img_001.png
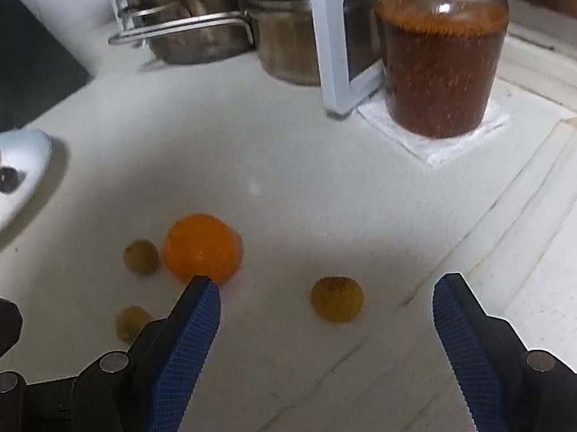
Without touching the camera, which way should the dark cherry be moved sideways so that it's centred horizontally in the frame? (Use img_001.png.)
Right.

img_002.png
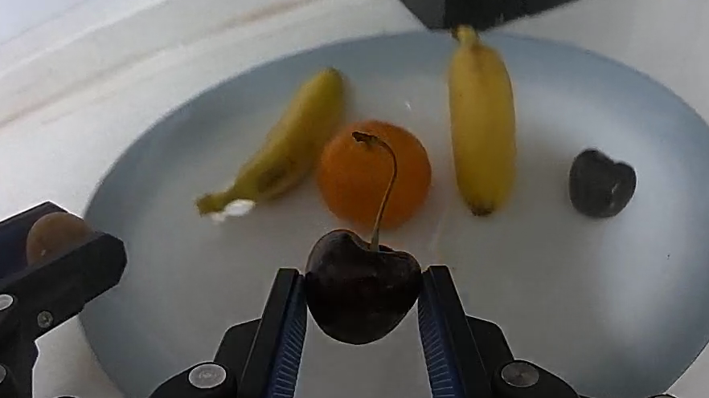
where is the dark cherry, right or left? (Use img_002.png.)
Right.

